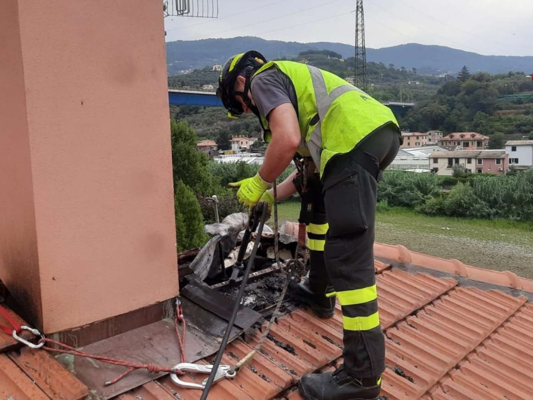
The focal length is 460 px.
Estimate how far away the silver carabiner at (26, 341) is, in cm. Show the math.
Edge pixels: (14, 329), (43, 346)
True span ≈ 13.0 cm
Span in pixels = sqrt((43 - 14)^2 + (346 - 329)^2) = 34 px
Distance = focal length * true span / span in pixels = 460 * 13.0 / 34 = 175.9 cm
